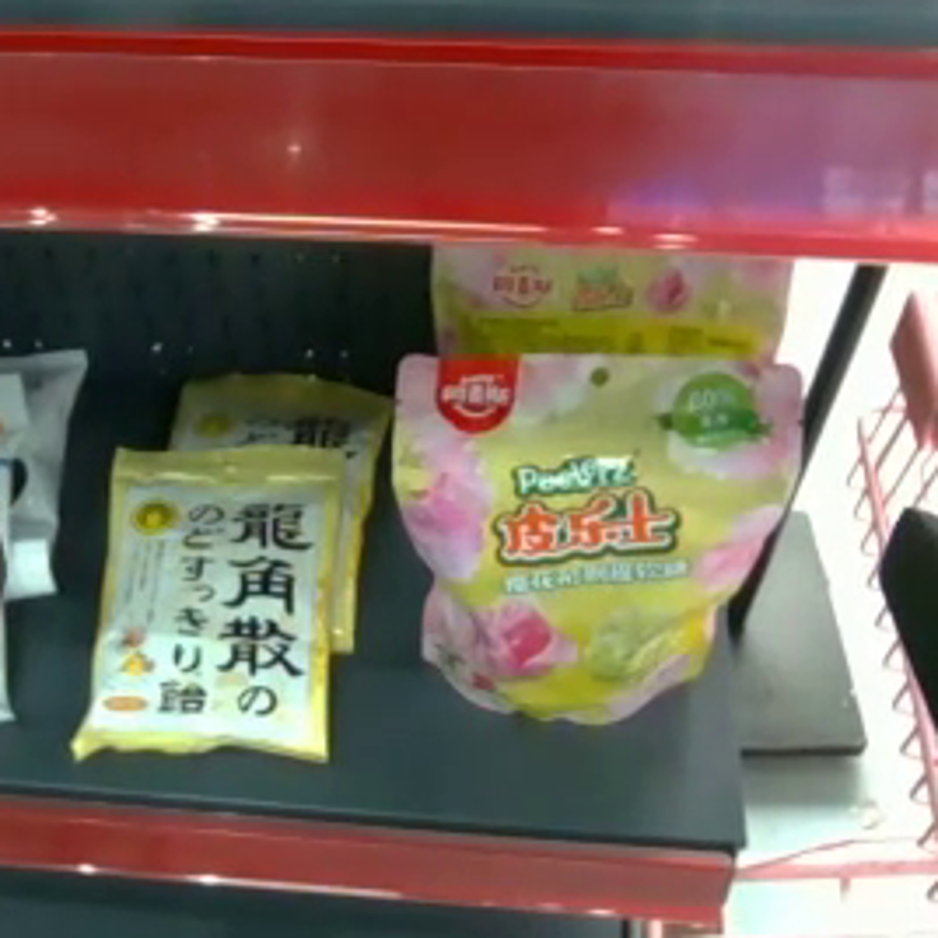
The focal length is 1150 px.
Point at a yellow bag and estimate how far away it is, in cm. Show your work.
Position in the image: (215, 603)
Opposite edges: (103, 588), (331, 621)
Apparent size = sqrt((331 - 103)^2 + (621 - 588)^2) = 230 px
Physical size ≈ 12.7 cm
Depth = focal length * physical size / apparent size = 1150 * 12.7 / 230 = 63.5 cm
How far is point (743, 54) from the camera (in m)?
0.225
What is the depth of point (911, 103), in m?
0.226
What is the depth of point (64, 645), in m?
0.640
